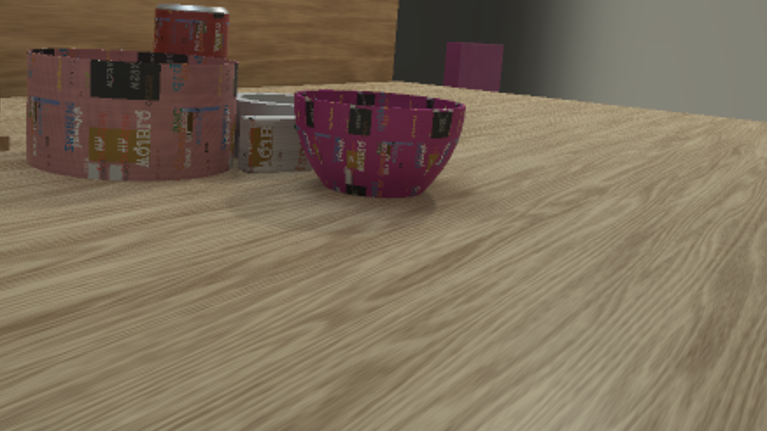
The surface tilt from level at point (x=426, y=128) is 83°.
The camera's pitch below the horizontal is 13°.
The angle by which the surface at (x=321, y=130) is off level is 78°.
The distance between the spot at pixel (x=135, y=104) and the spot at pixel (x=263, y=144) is 11 centimetres.
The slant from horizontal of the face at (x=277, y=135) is 90°.
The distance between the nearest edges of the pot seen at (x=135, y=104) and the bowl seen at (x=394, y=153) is 5 centimetres.
